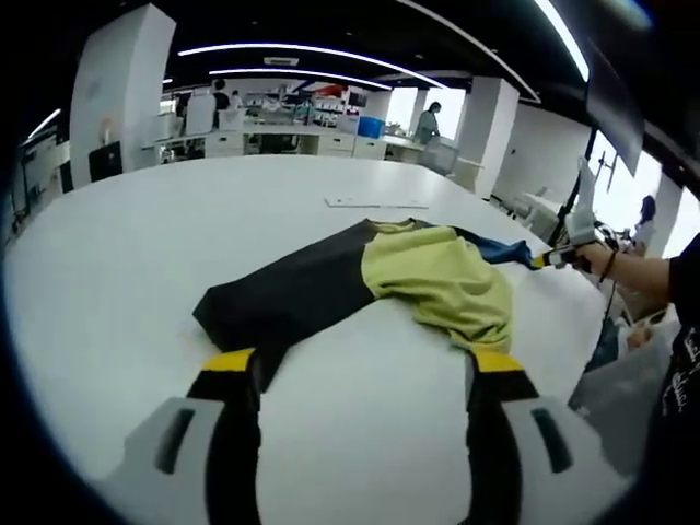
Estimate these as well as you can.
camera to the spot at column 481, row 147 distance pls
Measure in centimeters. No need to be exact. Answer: I'd estimate 368 centimeters.
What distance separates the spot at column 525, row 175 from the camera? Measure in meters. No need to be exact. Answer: Roughly 3.90 meters from the viewpoint.
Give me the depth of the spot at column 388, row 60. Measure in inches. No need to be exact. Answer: I'd estimate 158 inches.
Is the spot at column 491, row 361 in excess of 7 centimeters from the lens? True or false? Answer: True.
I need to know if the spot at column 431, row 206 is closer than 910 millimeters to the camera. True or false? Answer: True.
